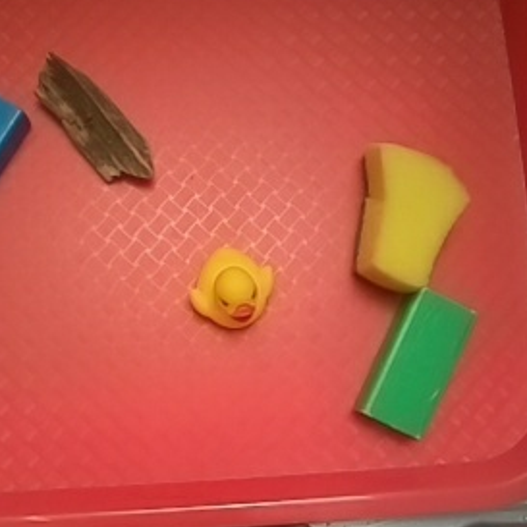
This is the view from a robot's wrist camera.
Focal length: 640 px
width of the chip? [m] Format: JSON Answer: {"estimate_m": 0.026}
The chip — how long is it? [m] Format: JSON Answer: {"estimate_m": 0.070}
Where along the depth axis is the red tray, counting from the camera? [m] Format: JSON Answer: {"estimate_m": 0.268}
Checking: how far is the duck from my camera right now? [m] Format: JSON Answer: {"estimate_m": 0.272}
